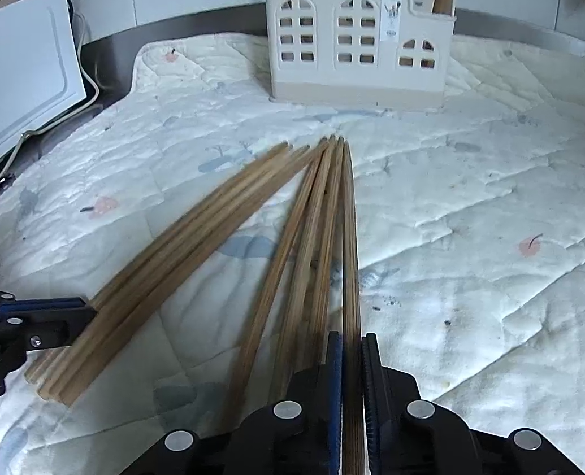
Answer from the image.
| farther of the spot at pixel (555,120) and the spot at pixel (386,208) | The spot at pixel (555,120) |
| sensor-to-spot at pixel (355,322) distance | 13.7 cm |
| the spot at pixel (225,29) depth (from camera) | 44.2 cm |
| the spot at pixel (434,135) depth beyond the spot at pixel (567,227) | 10.8 cm |
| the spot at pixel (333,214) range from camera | 19.3 cm |
